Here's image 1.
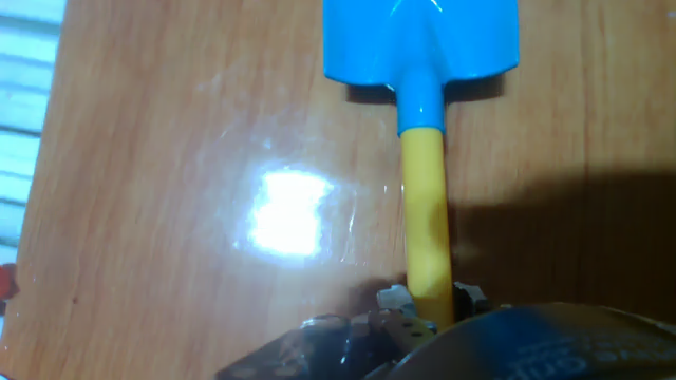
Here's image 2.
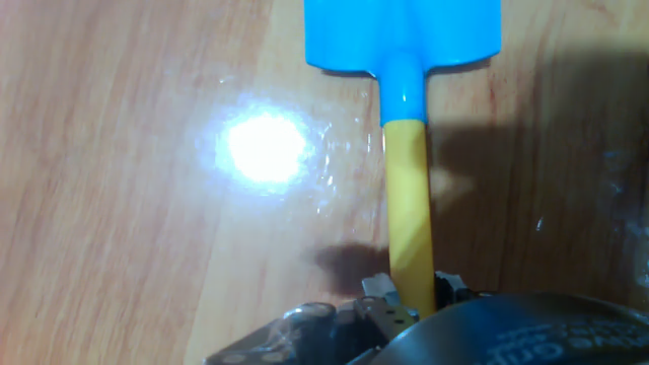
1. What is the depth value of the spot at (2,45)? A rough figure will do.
approx. 0.26 m
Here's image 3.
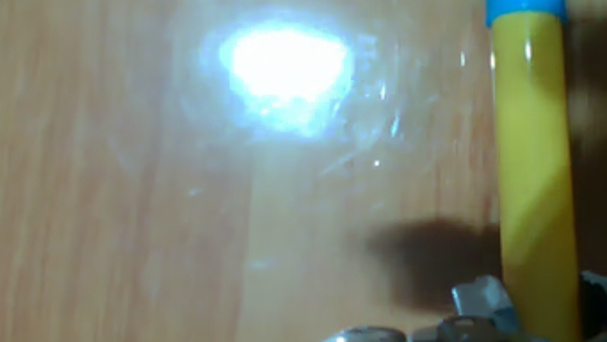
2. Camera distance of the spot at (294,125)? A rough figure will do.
approx. 0.28 m
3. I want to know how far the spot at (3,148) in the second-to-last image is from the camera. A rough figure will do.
approx. 0.26 m
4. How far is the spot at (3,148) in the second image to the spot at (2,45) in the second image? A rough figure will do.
approx. 0.06 m
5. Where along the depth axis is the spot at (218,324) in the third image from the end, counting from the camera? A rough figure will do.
approx. 0.26 m
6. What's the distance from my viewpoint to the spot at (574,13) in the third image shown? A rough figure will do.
approx. 0.27 m
